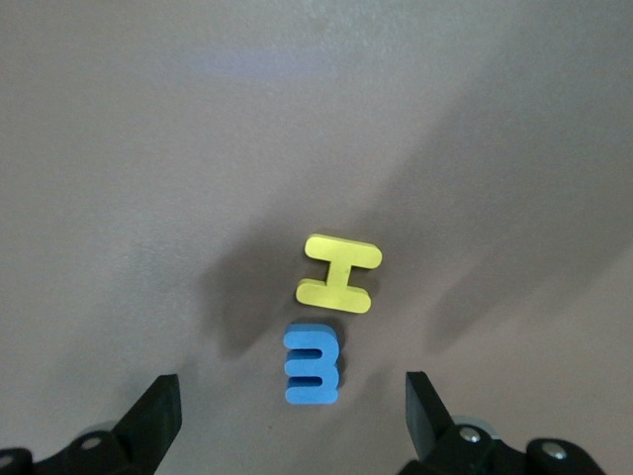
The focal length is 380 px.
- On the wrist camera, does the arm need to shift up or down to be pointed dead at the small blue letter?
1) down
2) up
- 2
